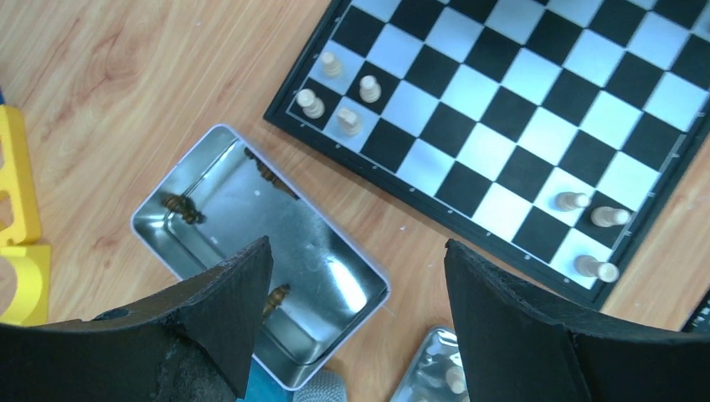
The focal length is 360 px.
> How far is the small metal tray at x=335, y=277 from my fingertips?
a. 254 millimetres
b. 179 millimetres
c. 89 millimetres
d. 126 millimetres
b. 179 millimetres
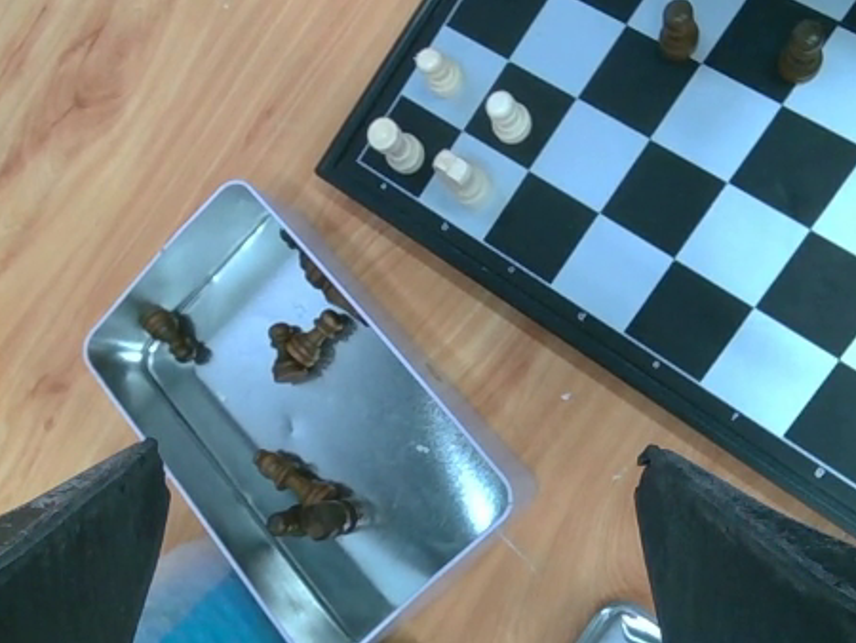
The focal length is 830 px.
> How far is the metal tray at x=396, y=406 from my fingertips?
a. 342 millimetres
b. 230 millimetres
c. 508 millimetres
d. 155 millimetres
b. 230 millimetres
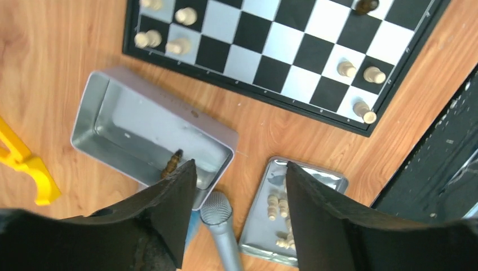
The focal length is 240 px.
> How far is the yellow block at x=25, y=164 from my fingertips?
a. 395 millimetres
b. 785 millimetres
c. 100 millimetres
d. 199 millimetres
a. 395 millimetres
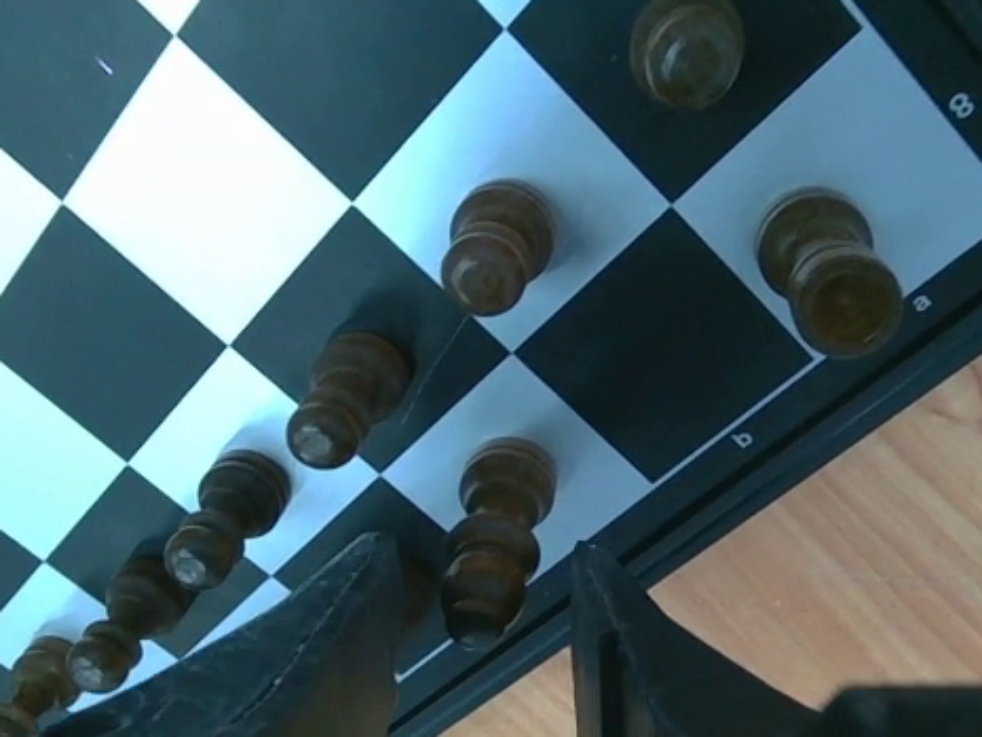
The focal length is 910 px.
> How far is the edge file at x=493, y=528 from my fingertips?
10 millimetres
